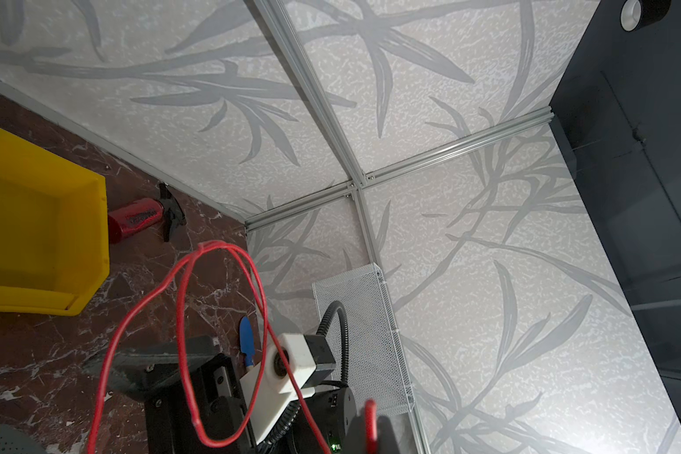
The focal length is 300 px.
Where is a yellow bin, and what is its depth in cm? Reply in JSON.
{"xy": [37, 219], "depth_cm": 40.1}
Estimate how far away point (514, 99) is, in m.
0.76
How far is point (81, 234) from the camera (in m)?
0.41
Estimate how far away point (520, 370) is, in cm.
74.9
